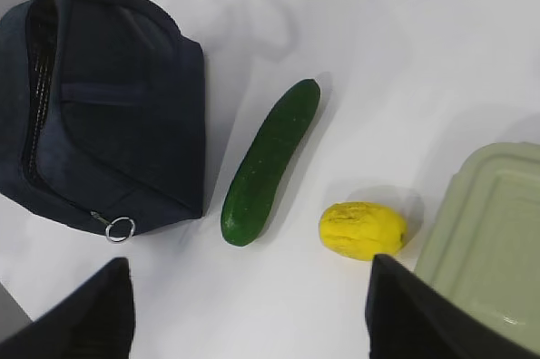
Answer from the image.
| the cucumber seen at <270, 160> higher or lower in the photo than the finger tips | higher |
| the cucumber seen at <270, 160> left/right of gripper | right |
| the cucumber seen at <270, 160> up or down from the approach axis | down |
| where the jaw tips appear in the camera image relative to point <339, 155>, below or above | below |
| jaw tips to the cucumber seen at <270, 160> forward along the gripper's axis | 28.8 centimetres |
